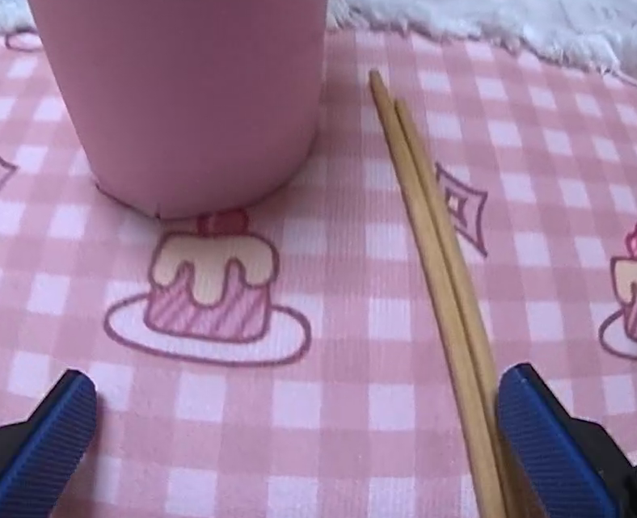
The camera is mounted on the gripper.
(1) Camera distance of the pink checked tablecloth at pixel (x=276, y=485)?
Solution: approx. 11.1 cm
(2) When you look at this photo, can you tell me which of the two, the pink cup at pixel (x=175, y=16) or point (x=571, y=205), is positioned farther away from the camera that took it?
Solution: point (x=571, y=205)
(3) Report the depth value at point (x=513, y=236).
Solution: approx. 15.1 cm
